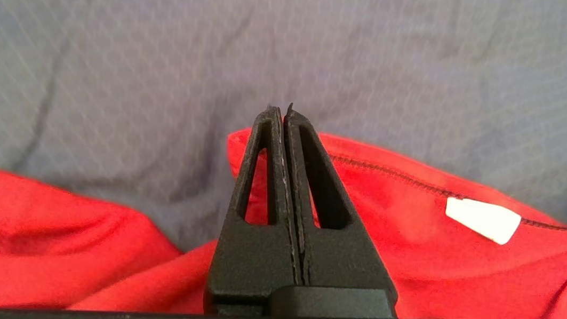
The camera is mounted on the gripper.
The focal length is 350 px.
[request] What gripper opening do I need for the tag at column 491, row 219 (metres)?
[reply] 0.015 m
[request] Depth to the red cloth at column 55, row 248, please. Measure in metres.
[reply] 0.136 m
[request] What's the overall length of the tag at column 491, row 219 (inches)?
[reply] 1.4 in
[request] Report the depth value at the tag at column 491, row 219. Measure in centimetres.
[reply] 16.2 cm
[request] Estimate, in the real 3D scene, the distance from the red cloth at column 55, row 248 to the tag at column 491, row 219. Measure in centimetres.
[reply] 19.3 cm
